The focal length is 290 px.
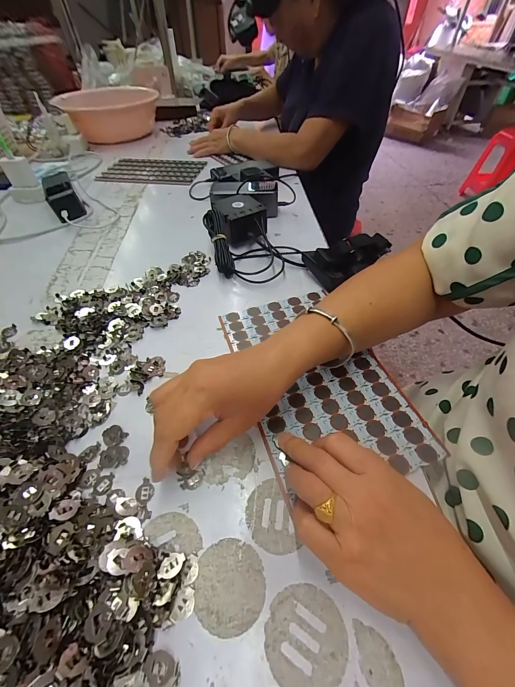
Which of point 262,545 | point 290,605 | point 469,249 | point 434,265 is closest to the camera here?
point 290,605

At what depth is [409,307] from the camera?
0.978ft

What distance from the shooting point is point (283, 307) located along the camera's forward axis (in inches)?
15.63

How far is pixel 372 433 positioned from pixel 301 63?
0.926 metres

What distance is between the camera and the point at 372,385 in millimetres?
313

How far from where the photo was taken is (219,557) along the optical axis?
22.0 cm

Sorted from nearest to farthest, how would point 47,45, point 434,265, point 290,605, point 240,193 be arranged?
1. point 290,605
2. point 434,265
3. point 240,193
4. point 47,45

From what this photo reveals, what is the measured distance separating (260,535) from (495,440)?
0.195 m

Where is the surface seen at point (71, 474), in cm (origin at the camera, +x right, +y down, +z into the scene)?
(-16.2, 11.5, 25.0)

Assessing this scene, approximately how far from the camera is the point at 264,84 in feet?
4.737

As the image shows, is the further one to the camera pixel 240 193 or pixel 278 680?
pixel 240 193

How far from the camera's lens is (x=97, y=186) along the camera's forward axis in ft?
2.293

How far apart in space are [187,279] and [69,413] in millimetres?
242

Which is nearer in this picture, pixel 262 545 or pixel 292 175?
pixel 262 545

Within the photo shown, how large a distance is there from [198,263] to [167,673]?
1.452ft

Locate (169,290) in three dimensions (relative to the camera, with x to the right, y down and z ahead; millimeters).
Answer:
(-133, -79, 432)

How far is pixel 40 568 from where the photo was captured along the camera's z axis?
0.200m

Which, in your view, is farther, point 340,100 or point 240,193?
point 340,100

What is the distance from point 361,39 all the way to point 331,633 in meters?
1.013

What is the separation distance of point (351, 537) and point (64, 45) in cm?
187.3

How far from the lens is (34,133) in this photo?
3.183 feet

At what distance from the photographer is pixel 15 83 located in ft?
3.922

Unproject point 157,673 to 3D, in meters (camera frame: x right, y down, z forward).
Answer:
(-0.063, 0.208, 0.180)
